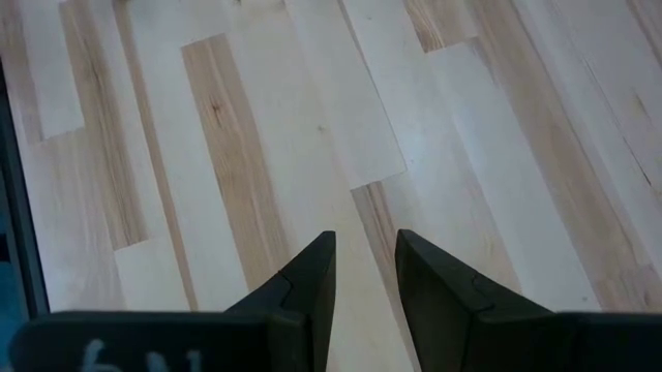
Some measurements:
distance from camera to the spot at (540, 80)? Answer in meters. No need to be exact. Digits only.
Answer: 0.24
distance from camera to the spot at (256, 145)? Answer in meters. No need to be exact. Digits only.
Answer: 0.25
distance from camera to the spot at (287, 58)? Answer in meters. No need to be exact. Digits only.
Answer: 0.25
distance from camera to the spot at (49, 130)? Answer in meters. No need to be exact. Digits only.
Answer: 0.26
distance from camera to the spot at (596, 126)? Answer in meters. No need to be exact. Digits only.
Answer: 0.23
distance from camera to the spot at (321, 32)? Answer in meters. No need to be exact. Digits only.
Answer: 0.26
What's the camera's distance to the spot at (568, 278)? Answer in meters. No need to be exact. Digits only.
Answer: 0.22
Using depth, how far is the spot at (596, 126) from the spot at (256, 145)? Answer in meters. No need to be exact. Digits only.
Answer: 0.24
